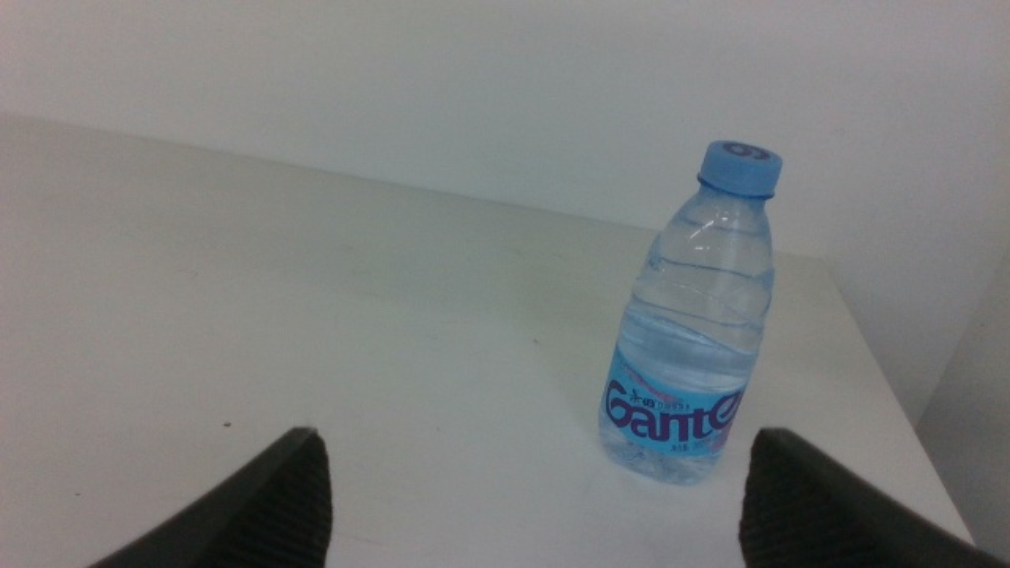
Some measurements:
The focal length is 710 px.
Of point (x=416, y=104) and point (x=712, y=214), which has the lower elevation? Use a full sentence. The one that's lower is point (x=416, y=104).
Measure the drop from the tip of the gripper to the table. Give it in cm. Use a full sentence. To bring its tips level with the table, the hand must descend 16.5 centimetres.
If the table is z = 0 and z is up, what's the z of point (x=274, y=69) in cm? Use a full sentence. Measured up from the table, point (x=274, y=69) is at 8.0 centimetres.
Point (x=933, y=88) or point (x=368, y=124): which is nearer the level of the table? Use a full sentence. The one that's lower is point (x=368, y=124).
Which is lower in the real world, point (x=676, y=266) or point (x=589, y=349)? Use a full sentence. The one that's lower is point (x=589, y=349).
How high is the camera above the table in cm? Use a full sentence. The camera is 24.8 centimetres above the table.
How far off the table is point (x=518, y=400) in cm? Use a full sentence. Relative to the table, the height of point (x=518, y=400) is 0.0 centimetres.
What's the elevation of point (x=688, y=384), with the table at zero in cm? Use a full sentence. Relative to the table, the height of point (x=688, y=384) is 6.5 centimetres.
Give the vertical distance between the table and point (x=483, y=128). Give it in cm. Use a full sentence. Relative to the table, the height of point (x=483, y=128) is 6.2 centimetres.
